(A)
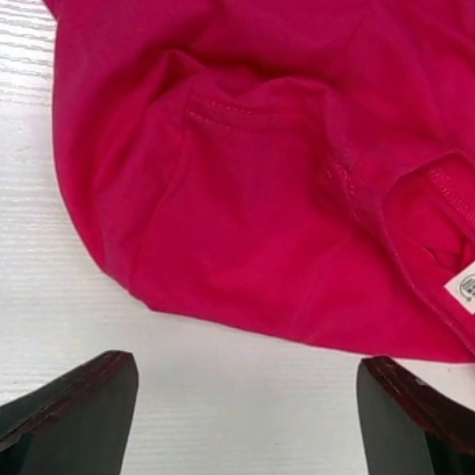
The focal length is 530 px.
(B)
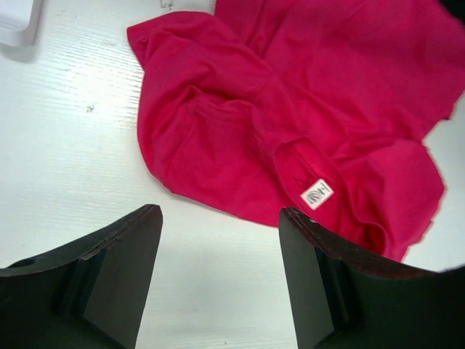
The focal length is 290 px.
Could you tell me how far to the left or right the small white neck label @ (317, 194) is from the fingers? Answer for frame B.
right: 11.0 cm
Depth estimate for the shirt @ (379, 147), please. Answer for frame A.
23.1 cm
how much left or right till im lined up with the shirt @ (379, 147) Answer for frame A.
right: 5.5 cm
